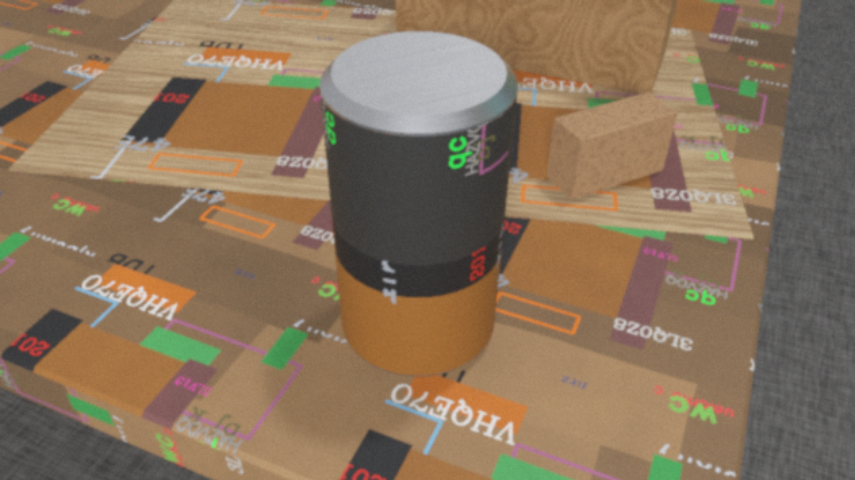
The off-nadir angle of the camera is 50°.
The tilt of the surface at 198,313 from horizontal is 0°.
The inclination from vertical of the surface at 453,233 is 0°.
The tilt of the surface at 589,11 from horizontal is 90°.
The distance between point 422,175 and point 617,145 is 18.2 cm.
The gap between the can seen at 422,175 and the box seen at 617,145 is 8.6 cm.
